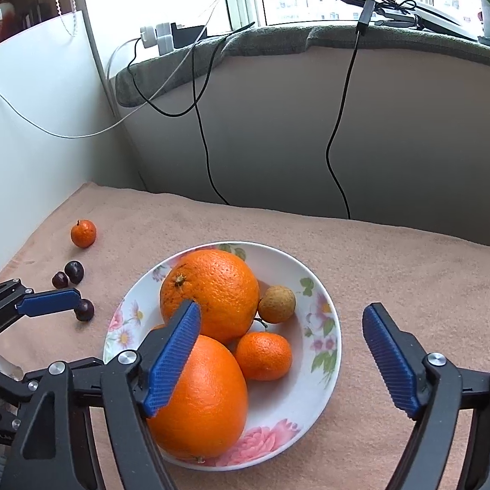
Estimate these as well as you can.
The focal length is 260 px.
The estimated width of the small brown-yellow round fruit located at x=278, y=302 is 2.3 cm.
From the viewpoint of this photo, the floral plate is 13.5 cm away.
